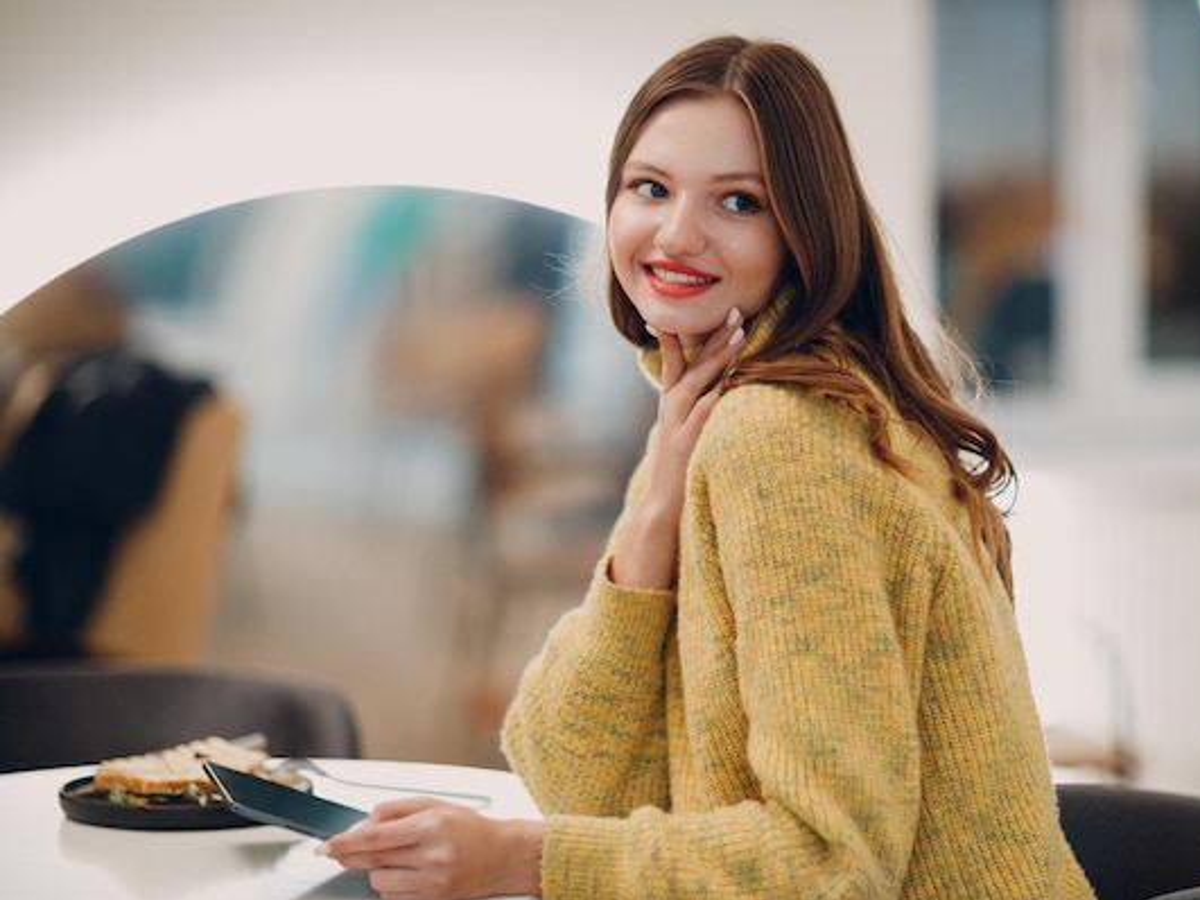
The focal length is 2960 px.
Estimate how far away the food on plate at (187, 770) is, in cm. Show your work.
Edge pixels: (93, 789), (267, 750)
True size: about 14.6 cm
Apparent size = sqrt((267 - 93)^2 + (789 - 750)^2) = 178 px
Depth = focal length * true size / apparent size = 2960 * 14.6 / 178 = 242.8 cm
